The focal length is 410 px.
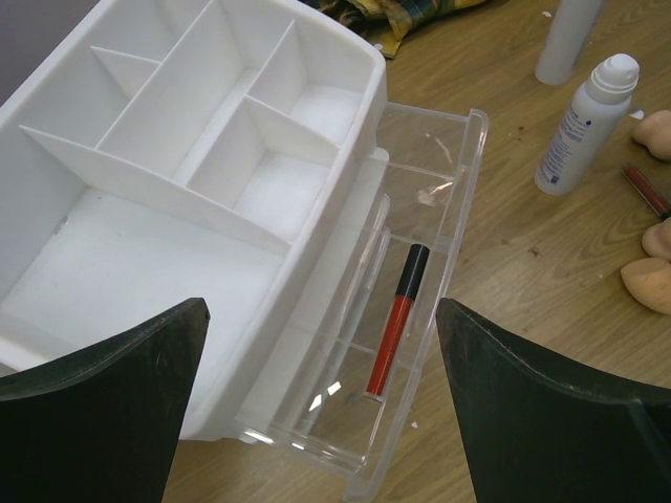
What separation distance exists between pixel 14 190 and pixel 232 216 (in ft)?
0.411

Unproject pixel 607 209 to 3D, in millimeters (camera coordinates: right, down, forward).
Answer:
(285, -50, 431)

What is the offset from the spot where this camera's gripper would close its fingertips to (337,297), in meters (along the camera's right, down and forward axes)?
(0.006, 0.010, 0.144)

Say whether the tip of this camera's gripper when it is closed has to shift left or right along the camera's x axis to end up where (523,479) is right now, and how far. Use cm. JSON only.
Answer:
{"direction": "right", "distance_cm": 4.4}

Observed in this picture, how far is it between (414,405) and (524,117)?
0.362 m

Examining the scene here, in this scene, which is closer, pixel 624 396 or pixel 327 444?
pixel 624 396

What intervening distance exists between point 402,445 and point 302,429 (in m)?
0.090

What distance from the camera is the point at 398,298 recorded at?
0.846 ft

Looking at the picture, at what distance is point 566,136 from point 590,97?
4.5cm

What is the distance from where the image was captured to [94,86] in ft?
0.797

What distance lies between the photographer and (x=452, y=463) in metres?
0.350

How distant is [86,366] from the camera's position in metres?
0.086

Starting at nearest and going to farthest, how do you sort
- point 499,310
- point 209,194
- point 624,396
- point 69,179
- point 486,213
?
1. point 624,396
2. point 209,194
3. point 69,179
4. point 499,310
5. point 486,213

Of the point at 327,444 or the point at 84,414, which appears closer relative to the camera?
the point at 84,414

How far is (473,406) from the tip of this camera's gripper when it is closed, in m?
0.061

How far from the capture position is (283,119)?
22.1 centimetres

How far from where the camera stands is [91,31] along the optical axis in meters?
0.232

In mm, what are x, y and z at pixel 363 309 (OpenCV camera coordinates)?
(25, 54, 415)

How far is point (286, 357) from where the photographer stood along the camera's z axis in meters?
0.265

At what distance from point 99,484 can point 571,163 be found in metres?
0.439

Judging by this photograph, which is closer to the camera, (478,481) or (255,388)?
(478,481)

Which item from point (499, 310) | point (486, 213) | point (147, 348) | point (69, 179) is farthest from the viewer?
point (486, 213)

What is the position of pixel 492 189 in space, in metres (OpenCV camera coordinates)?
(0.172, -0.075, 0.458)

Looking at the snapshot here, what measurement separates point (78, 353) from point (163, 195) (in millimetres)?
138

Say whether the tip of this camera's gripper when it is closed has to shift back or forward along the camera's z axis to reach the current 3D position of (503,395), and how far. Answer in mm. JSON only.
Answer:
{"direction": "back", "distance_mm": 57}

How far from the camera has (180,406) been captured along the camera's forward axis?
0.415ft

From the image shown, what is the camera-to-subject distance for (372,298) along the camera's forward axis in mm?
422
